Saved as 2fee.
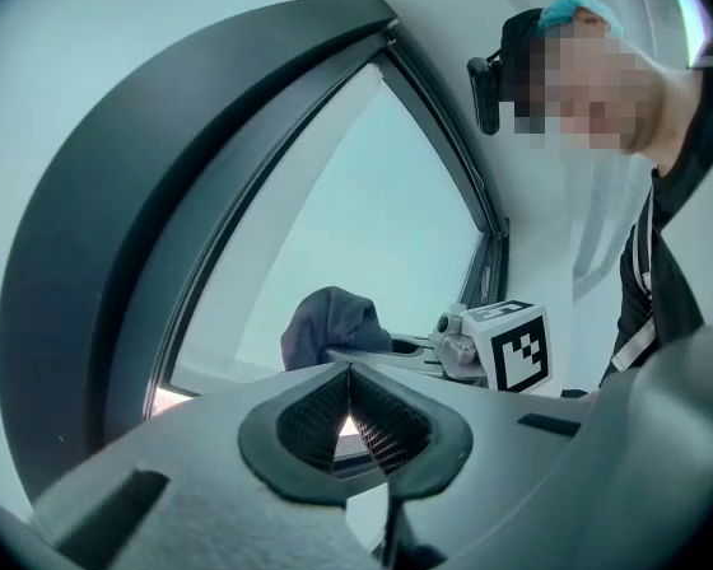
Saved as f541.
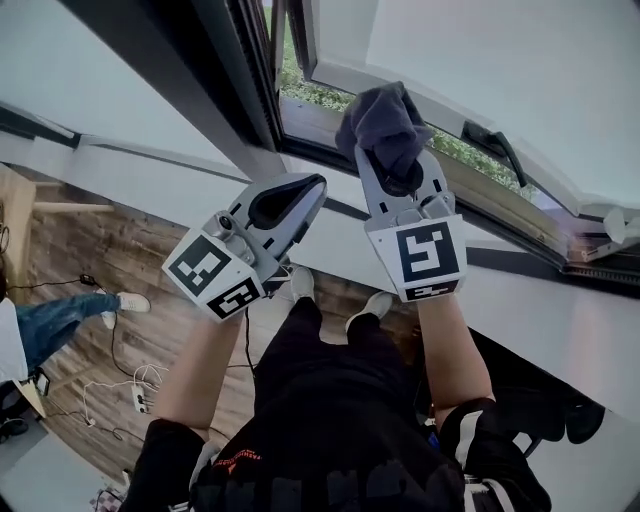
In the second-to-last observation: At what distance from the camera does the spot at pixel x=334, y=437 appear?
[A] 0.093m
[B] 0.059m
A
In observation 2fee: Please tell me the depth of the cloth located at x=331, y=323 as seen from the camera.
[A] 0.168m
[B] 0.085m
A
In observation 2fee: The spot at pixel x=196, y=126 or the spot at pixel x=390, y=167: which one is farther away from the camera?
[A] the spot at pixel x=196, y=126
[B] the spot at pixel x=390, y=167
B
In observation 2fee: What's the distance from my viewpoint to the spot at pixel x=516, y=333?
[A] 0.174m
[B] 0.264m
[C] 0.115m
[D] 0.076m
C
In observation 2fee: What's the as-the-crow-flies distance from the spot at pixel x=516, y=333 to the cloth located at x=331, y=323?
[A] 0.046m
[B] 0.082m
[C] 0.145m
C
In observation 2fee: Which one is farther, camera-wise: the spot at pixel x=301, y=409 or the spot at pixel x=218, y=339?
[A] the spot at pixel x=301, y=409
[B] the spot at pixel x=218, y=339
B
